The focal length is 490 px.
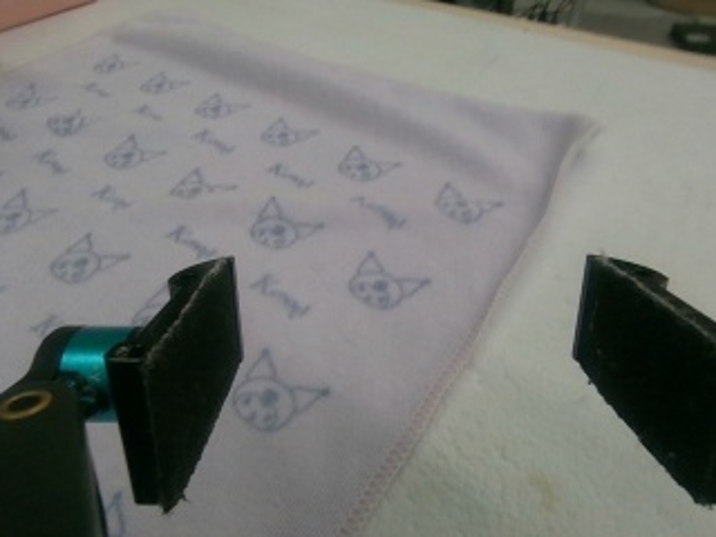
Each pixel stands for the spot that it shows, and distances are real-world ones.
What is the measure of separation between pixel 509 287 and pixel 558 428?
0.190ft

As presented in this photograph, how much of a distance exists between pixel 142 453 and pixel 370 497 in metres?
0.085

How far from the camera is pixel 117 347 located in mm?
71

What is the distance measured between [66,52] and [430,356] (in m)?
0.354

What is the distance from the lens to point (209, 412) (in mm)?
87

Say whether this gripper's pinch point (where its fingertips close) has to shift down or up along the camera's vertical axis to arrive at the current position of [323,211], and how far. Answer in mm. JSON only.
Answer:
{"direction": "up", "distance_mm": 33}

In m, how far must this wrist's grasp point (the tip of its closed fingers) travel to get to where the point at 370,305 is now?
0.073

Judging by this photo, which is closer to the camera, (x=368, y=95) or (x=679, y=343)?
(x=679, y=343)

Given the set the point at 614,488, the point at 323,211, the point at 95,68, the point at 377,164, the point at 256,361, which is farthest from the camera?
the point at 95,68

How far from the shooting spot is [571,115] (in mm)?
275

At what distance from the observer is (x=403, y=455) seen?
0.477ft

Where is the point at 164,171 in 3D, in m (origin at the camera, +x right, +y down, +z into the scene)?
(-0.098, -0.050, 0.247)

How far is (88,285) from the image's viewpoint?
0.195 meters

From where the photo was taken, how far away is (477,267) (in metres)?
0.197

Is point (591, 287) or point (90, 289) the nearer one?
point (591, 287)

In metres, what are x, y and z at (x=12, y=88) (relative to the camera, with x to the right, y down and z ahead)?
(-0.226, -0.118, 0.315)

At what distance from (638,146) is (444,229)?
0.413 ft

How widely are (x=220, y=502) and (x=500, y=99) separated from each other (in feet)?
0.849

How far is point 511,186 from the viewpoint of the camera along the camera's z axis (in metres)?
0.232

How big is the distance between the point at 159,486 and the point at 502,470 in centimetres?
10.4

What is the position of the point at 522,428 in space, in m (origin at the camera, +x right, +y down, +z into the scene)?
(0.051, 0.050, 0.150)

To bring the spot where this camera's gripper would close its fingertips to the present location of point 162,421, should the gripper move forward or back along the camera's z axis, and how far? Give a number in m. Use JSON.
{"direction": "back", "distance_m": 0.041}

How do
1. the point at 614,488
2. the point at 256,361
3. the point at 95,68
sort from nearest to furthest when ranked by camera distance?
the point at 614,488
the point at 256,361
the point at 95,68

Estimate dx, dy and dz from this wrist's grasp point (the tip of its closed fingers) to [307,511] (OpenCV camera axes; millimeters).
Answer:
(-23, 61, 23)

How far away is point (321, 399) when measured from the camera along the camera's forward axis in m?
0.159

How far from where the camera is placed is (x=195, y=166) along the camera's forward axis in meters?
0.249

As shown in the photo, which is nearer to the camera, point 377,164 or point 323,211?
point 323,211
